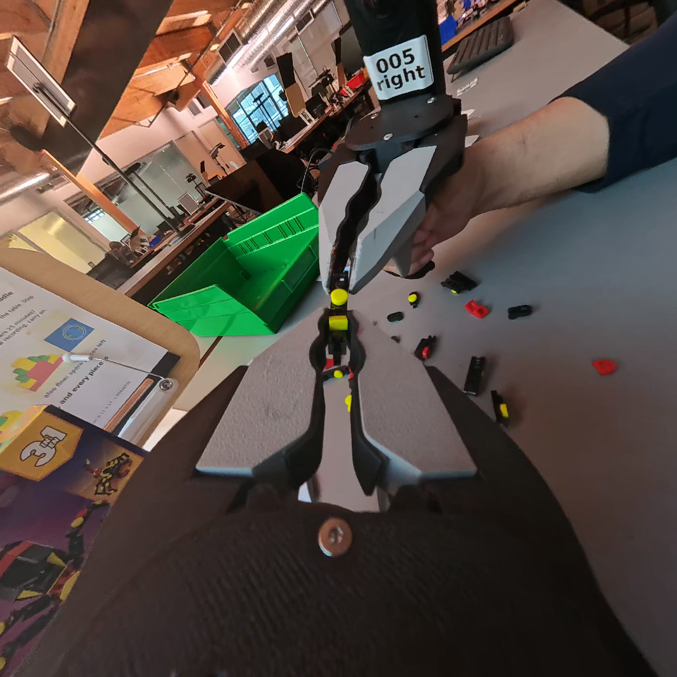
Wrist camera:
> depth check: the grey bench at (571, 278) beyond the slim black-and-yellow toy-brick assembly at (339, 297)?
Yes.
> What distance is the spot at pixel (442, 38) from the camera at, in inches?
71.4 in.
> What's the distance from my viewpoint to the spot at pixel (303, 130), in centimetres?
329.1 cm.
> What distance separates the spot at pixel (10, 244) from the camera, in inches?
188.4 in.
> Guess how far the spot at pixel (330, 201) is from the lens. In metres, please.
0.173 m.
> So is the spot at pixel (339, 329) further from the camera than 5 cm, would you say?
Yes.
